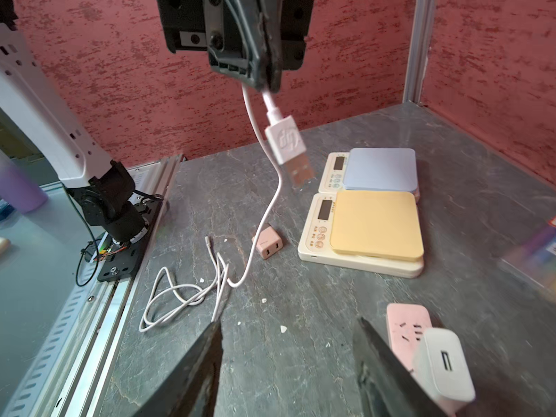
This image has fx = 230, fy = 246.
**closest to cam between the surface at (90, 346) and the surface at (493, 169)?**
The surface at (90, 346).

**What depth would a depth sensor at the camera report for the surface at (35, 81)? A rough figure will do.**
About 310 millimeters.

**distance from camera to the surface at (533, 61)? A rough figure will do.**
About 381 millimeters.

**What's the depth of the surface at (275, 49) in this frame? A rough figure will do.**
About 105 millimeters.

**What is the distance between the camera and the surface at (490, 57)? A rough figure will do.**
About 453 millimeters.

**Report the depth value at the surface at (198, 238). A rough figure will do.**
About 462 millimeters.

